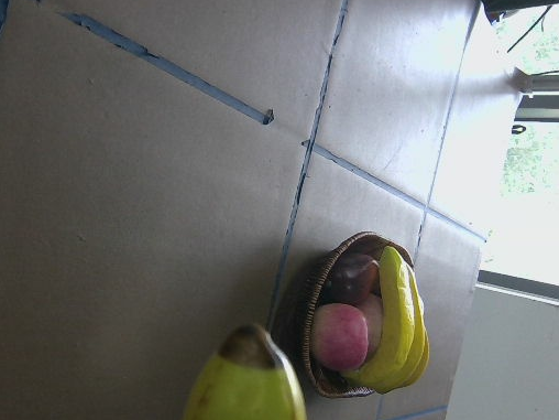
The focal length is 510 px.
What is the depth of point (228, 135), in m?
0.523
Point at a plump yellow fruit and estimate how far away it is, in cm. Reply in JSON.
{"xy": [388, 359], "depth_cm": 64.3}
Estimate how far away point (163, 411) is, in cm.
51.7
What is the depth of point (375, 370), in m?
0.656
